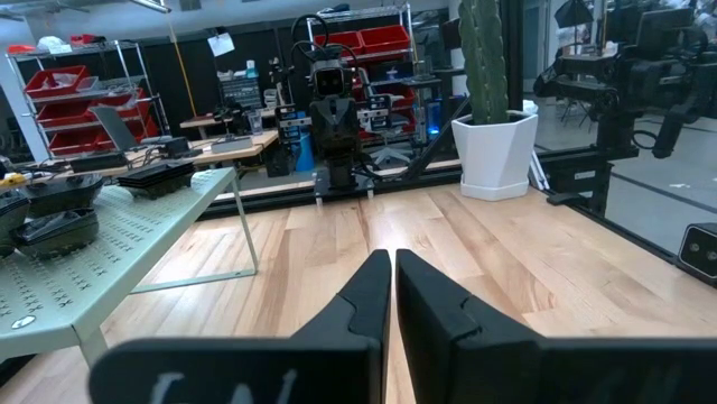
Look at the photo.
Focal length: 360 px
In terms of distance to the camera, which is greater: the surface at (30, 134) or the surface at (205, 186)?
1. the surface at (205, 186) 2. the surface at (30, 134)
2.
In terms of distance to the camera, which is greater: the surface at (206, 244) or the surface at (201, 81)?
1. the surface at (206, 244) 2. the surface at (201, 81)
2.
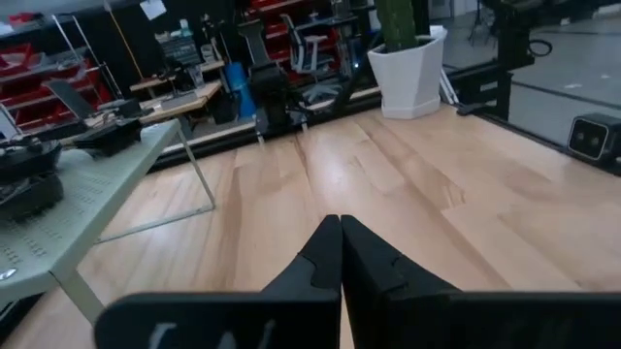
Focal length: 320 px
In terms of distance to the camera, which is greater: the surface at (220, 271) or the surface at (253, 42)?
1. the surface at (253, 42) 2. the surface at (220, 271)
1.
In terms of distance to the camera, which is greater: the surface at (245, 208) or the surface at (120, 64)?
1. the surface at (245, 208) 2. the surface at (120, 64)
2.
